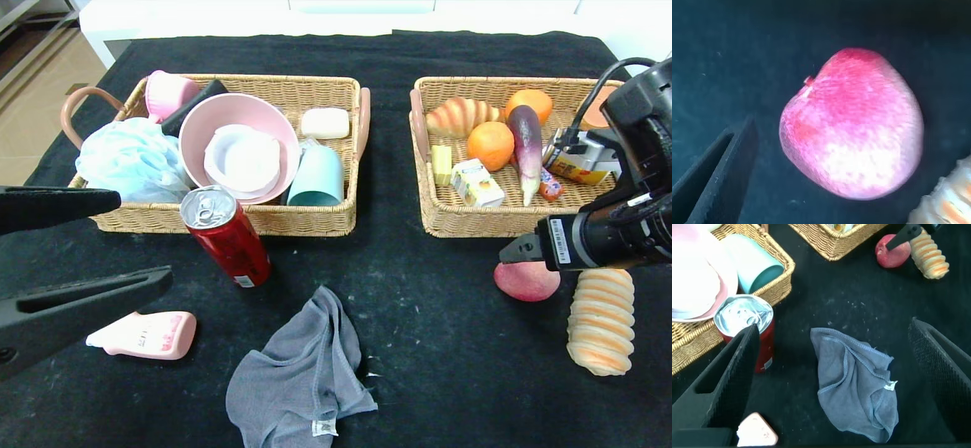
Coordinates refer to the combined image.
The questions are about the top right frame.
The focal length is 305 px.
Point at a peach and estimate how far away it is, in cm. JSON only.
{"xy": [853, 123], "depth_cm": 12.1}
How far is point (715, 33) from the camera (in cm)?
17.1
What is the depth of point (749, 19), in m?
0.17
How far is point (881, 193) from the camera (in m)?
0.14
